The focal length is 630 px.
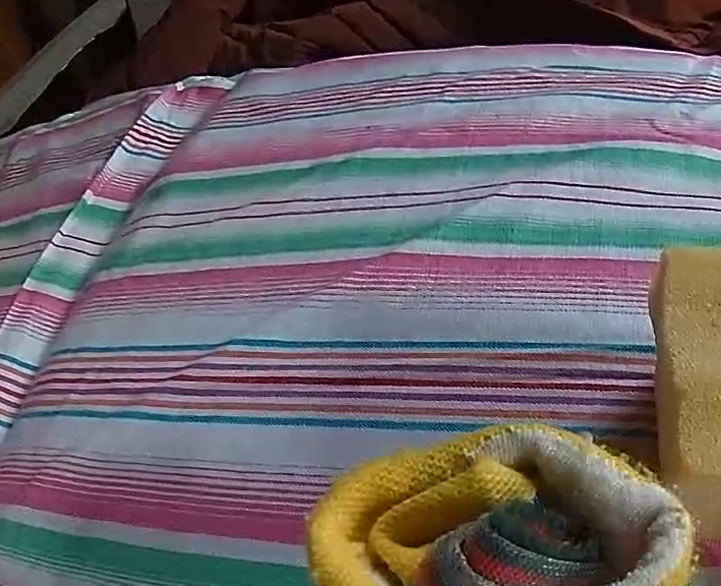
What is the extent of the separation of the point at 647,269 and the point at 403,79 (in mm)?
184

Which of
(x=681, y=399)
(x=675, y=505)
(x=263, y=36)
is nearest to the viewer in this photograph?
(x=675, y=505)

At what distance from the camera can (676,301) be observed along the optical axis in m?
0.127

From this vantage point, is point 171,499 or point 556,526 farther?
point 171,499

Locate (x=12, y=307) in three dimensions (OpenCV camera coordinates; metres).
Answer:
(-0.186, -0.005, 0.298)

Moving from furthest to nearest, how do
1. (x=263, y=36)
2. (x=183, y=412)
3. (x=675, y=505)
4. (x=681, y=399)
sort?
(x=263, y=36)
(x=183, y=412)
(x=681, y=399)
(x=675, y=505)

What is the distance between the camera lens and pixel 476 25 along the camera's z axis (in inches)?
15.92

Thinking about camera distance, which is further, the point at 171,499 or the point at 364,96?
the point at 364,96

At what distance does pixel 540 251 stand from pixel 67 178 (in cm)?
31.4

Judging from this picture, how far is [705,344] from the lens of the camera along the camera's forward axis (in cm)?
11.7

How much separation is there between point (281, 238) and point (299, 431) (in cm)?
9.5

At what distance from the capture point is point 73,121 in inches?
18.23

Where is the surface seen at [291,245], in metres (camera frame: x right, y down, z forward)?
(-0.029, -0.020, 0.256)

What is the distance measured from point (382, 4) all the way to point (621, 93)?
0.742 ft

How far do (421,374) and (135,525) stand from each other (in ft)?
0.350

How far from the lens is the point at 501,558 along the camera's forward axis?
83 mm

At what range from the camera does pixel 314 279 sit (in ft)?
0.782

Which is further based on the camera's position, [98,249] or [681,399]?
[98,249]

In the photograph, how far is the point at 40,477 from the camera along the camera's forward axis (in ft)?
0.707

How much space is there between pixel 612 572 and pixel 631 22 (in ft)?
1.176

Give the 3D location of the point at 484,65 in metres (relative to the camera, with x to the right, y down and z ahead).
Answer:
(0.059, -0.126, 0.322)

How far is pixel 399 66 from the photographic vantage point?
343 mm

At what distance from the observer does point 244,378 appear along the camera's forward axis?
0.214 m
